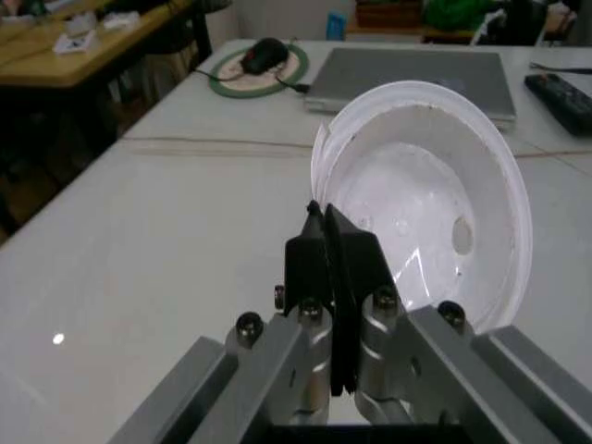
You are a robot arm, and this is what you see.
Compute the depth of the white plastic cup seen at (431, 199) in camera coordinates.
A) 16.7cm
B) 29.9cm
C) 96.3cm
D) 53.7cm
A
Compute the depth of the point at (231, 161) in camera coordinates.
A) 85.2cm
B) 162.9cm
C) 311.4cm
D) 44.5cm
D
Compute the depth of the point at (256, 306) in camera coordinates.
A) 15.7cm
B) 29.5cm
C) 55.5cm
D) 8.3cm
B
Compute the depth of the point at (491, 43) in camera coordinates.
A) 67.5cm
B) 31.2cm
A
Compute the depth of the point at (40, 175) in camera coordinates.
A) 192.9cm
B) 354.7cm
A
